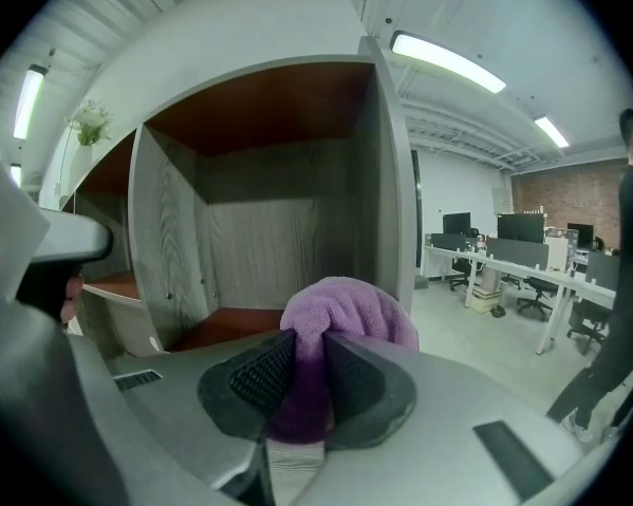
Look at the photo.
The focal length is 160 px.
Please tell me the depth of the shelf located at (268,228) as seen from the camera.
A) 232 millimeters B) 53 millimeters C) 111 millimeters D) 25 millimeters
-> A
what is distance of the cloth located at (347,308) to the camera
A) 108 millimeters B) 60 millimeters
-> A
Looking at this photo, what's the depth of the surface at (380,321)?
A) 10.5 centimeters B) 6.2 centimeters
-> A
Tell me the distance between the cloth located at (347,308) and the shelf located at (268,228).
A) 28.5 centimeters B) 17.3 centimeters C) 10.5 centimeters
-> B
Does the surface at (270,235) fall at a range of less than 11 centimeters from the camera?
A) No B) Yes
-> A
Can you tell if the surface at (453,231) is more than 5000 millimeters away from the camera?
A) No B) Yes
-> A
